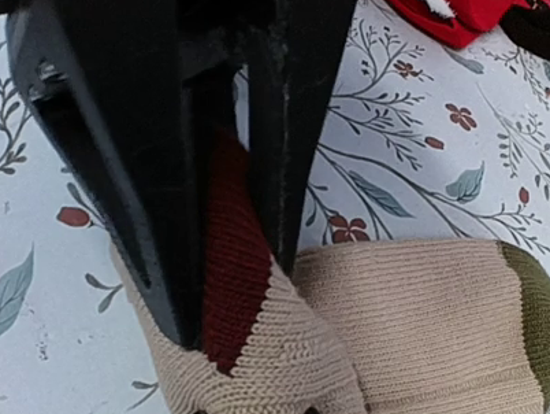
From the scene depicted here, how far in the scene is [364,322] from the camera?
127 millimetres

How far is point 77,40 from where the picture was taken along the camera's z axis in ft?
0.192

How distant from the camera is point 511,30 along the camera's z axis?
0.266m

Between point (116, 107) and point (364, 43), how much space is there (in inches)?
7.16

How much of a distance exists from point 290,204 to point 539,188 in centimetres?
15.9

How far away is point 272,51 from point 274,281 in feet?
0.147

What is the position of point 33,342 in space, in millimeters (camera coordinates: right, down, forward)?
(-67, 38, 115)

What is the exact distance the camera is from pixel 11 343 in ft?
0.369

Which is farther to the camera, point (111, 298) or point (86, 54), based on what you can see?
point (111, 298)

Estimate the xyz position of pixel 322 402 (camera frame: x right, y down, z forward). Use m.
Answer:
(0.010, 0.039, 0.087)

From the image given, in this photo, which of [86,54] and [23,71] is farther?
[23,71]

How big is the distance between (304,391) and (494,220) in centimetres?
13.0

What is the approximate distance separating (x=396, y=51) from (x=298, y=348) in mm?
182

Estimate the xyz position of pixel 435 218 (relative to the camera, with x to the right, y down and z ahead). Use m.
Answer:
(0.061, 0.005, 0.171)

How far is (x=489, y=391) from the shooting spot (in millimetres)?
120

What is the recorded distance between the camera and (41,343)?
115 mm

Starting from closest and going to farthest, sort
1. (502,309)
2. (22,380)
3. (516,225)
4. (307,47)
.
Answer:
(307,47)
(22,380)
(502,309)
(516,225)

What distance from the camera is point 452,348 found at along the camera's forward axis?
126 mm

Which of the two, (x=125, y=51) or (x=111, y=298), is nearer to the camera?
(x=125, y=51)

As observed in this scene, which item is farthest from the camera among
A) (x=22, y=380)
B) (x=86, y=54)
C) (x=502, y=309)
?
(x=502, y=309)

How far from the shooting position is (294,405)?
0.273ft

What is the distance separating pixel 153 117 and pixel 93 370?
0.262ft

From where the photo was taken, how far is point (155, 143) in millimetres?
72
